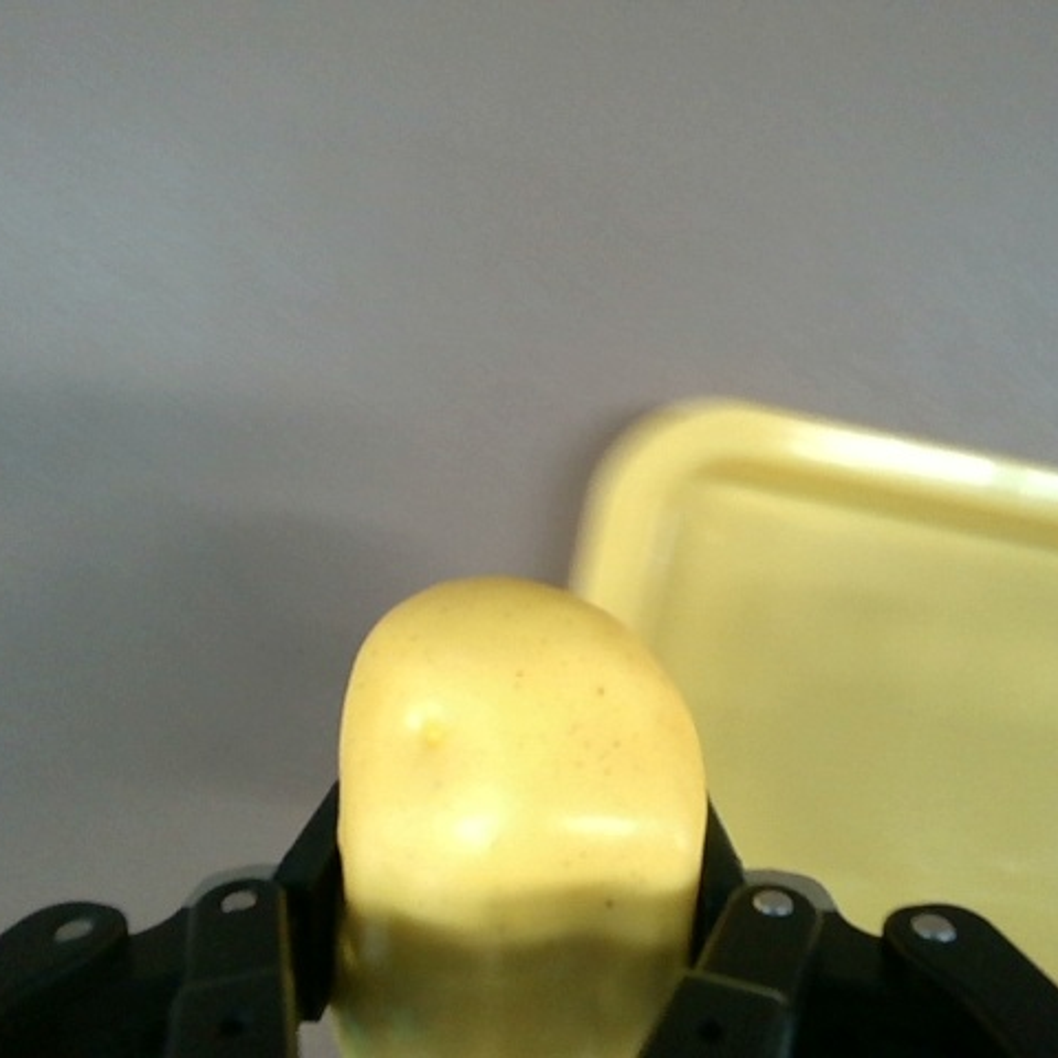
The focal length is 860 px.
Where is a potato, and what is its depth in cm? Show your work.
Position in the image: (521, 814)
Edges: (340, 816), (704, 821)
Size in the image = √((704 − 340)² + (821 − 816)²) = 364 px
True size ≈ 5.7 cm
Distance from the camera = focal length × true size ÷ size in the image = 860 × 5.7 ÷ 364 = 13.5 cm
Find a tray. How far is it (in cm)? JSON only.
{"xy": [977, 677], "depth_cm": 28.0}
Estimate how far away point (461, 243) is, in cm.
26.7
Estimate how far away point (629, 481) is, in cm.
25.8
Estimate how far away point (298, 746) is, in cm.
29.1
